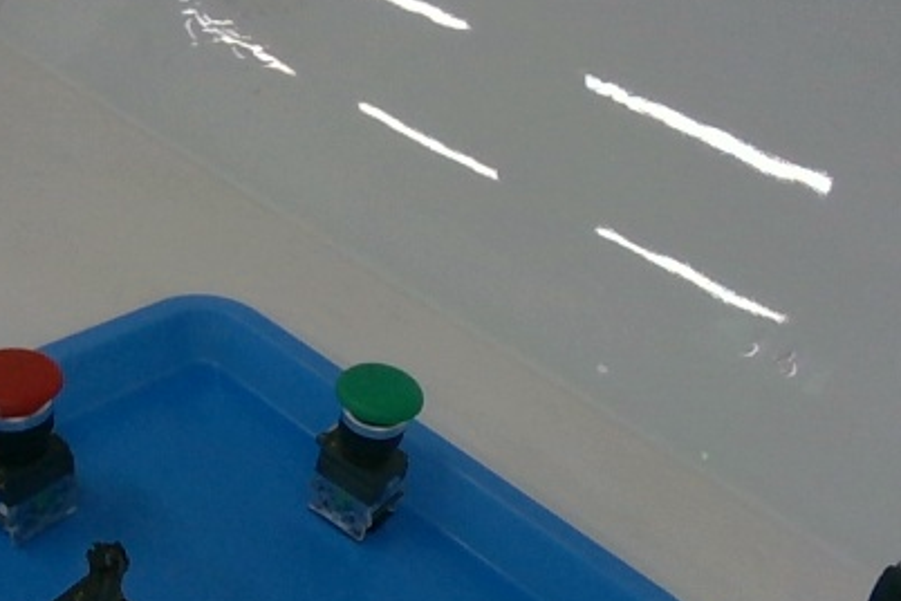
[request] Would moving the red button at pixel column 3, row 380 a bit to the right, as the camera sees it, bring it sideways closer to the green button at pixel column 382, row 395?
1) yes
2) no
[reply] 1
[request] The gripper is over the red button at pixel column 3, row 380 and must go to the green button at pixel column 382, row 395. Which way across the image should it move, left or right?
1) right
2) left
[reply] 1
